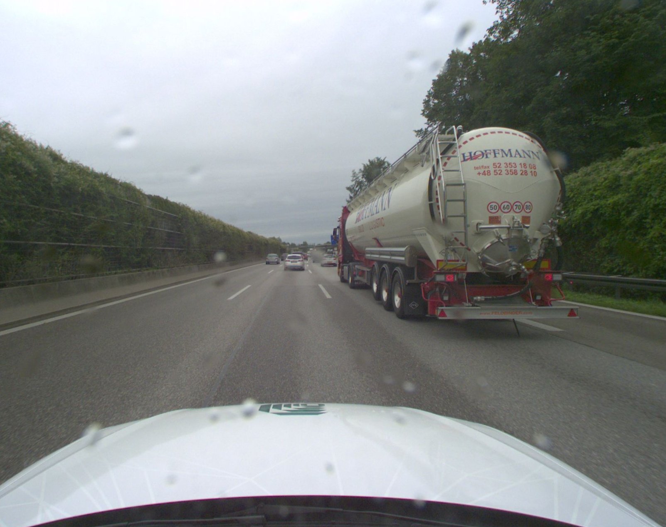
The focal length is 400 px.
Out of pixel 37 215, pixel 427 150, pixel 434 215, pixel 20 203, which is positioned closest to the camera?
pixel 434 215

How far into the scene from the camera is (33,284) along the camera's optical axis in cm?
988

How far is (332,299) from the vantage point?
1342 cm

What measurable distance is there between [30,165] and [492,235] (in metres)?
10.9

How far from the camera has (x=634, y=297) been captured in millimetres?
14603

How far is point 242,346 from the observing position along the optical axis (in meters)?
6.69

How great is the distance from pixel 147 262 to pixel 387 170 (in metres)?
13.3

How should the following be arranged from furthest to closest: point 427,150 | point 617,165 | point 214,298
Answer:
point 617,165 > point 214,298 > point 427,150

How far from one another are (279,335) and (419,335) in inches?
102

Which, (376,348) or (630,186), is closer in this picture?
(376,348)

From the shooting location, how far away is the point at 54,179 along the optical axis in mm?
10576

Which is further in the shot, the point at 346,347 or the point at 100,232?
the point at 100,232

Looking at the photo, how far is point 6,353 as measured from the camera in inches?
230

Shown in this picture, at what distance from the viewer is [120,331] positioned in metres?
7.58

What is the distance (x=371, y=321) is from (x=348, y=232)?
8.69 metres

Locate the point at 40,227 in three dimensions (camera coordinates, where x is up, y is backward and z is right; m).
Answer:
(1.00, -10.71, -8.48)

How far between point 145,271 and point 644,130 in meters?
24.0

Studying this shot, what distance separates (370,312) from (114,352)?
6234 mm

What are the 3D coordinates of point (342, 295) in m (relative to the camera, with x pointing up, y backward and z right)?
(-1.12, -14.43, 0.25)

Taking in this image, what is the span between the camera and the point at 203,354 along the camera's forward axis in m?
6.16

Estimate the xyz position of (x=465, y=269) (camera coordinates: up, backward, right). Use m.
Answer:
(-0.08, -6.79, 2.07)

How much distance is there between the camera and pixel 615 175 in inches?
561

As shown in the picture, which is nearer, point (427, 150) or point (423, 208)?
point (423, 208)
